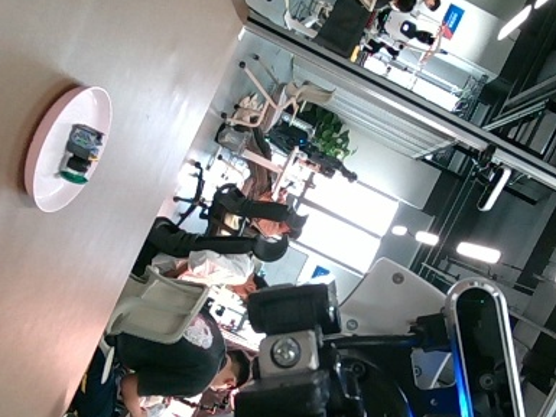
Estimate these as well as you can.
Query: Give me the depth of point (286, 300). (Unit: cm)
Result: Somewhere near 18.4 centimeters.
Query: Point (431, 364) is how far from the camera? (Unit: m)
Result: Roughly 0.230 meters.
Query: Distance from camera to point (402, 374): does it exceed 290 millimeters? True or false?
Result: False.
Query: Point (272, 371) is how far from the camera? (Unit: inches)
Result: 6.4 inches.
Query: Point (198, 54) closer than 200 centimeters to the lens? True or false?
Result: True.
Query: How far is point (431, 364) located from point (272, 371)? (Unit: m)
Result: Around 0.096 meters.
